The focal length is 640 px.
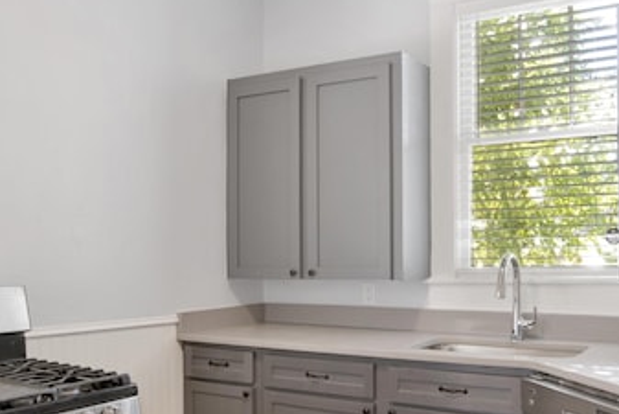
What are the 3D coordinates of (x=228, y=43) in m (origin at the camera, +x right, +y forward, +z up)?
(-0.44, 3.81, 0.92)

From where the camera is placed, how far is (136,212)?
10.5ft

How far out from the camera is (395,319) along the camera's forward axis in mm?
3359

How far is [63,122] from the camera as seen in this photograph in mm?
2926

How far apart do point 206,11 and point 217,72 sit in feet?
1.05

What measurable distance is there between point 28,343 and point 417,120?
6.59ft

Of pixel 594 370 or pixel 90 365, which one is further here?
pixel 90 365

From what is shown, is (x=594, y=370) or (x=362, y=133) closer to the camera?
(x=594, y=370)

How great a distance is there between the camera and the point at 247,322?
12.3 feet

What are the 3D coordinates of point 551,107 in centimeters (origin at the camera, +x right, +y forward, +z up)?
(118, 302, 48)

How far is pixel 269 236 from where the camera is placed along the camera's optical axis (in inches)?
138

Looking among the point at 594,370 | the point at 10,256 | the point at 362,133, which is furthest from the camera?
the point at 362,133

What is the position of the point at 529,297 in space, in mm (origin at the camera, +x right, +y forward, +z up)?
(1063, 2963, -433)

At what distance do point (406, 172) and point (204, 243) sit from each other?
1188 millimetres

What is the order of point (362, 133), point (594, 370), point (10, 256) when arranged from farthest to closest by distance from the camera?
point (362, 133), point (10, 256), point (594, 370)

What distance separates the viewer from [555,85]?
9.90ft

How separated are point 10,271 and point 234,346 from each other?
1016mm

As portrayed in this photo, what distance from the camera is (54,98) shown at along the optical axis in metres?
2.90

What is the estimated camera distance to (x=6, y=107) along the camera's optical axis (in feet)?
8.93

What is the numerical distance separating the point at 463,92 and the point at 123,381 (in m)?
2.14

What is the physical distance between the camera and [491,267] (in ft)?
10.3

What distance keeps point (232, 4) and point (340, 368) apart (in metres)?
2.21
